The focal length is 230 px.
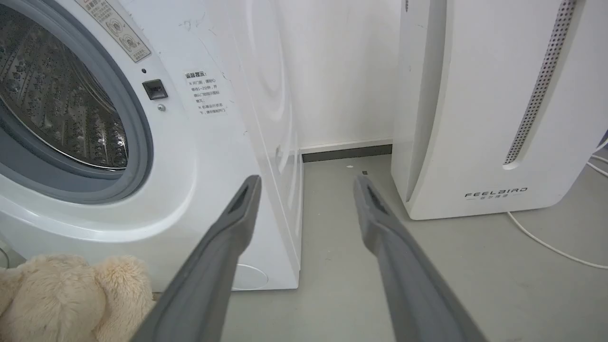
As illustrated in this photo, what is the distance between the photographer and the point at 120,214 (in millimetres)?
413

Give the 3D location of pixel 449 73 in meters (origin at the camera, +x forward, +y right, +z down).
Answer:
(0.378, 0.239, -0.155)

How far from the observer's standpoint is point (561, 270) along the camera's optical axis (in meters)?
0.462

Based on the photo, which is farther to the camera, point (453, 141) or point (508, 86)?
point (453, 141)

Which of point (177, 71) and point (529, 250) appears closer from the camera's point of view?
point (177, 71)

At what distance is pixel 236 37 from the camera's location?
0.902 ft

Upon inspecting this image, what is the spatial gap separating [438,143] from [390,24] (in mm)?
392

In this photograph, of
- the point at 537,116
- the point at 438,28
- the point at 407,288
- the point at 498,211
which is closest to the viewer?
the point at 407,288

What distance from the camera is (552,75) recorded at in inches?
14.52

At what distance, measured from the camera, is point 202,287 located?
0.061 meters

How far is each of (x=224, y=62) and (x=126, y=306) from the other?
32.8cm

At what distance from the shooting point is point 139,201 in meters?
0.389

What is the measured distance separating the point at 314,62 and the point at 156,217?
0.589 metres

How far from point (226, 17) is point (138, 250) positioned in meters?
0.439

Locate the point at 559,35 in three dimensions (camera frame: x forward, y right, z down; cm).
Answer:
(33.2, 39.1, -20.3)

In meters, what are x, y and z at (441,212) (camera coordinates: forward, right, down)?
(0.594, 0.354, 0.114)

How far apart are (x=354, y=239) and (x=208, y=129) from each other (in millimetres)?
486

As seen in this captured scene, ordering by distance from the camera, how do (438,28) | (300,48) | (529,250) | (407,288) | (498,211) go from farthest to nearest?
(300,48) > (498,211) > (529,250) > (438,28) > (407,288)

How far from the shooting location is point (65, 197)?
0.393 m

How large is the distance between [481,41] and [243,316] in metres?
0.680

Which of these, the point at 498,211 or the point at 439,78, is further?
the point at 498,211

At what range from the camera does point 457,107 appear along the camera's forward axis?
411 millimetres

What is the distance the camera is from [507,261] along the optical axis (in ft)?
1.654
